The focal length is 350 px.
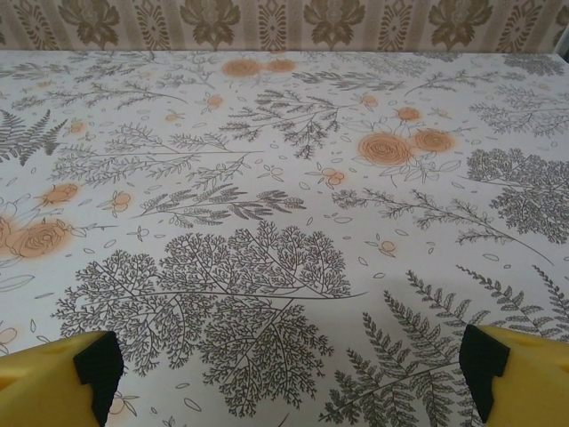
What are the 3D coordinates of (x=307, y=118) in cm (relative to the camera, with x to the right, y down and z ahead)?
(1.7, -8.0, 29.5)

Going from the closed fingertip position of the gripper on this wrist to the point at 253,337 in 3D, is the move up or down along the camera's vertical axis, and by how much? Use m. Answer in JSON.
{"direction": "down", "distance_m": 0.025}

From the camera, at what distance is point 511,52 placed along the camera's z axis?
0.417m

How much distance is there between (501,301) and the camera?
0.181m

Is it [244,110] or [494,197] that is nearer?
[494,197]

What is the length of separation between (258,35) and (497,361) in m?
0.422

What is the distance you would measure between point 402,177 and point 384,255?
0.233 ft

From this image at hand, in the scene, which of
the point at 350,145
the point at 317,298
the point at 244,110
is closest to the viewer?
the point at 317,298

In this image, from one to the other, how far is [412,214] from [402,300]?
0.207 feet

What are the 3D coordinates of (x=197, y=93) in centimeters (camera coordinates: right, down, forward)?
(-8.3, -11.2, 32.3)

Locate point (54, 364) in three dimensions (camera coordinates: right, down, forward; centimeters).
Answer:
(-4.8, 3.1, 7.1)

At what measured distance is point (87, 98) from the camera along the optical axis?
0.320 m

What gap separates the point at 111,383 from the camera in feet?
0.292

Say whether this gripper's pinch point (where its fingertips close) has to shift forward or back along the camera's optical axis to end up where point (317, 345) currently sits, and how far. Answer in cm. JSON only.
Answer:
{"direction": "forward", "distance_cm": 7.4}

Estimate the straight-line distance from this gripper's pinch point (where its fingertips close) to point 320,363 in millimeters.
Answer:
78

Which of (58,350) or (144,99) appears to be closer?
(58,350)

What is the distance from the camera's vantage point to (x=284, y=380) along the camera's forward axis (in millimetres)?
157

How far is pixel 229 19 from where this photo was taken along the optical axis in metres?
0.399

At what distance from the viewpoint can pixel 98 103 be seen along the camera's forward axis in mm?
314

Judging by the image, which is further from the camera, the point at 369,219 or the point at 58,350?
the point at 369,219

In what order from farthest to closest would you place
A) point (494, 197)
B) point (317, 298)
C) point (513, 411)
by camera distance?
point (494, 197) → point (317, 298) → point (513, 411)

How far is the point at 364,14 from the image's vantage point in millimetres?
390

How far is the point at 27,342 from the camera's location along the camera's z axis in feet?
0.554

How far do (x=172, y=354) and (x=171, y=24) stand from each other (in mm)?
385

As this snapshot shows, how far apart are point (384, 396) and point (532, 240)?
0.443ft

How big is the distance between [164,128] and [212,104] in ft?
0.164

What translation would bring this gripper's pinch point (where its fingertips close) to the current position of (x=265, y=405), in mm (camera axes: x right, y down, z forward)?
(-11, 48, 57)
